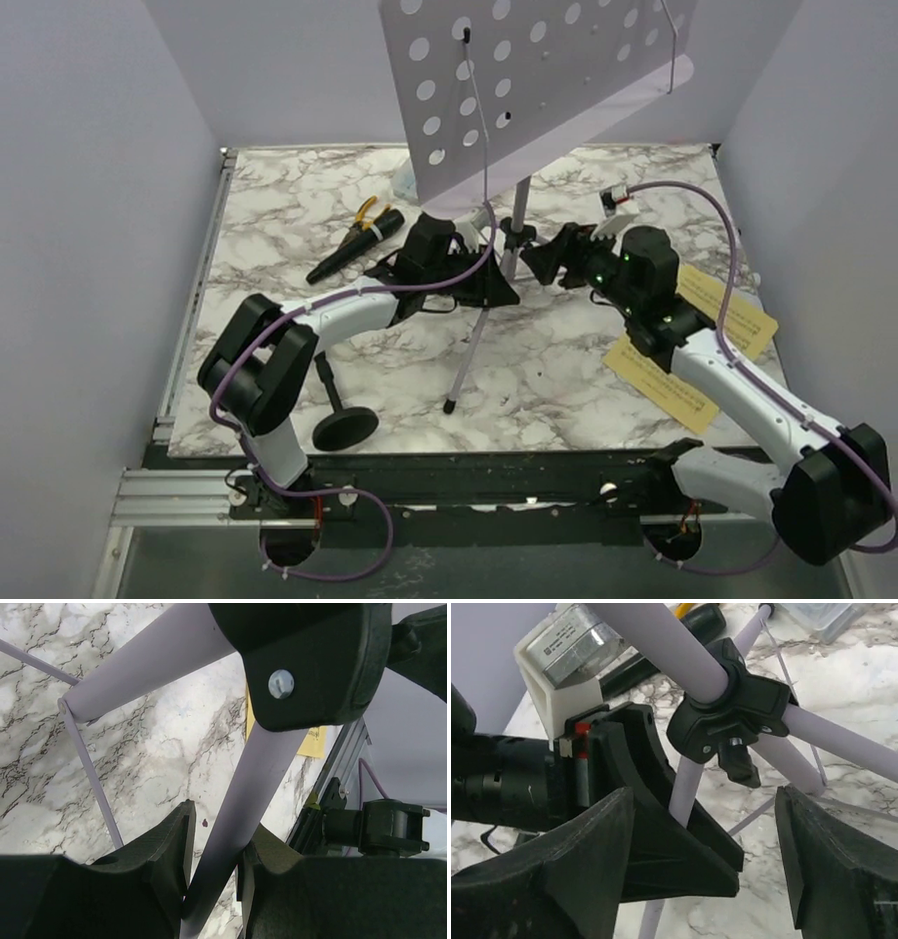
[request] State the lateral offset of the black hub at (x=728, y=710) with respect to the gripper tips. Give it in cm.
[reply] 0.9 to the right
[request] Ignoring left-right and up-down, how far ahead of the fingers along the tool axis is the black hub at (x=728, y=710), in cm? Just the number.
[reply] 3.8
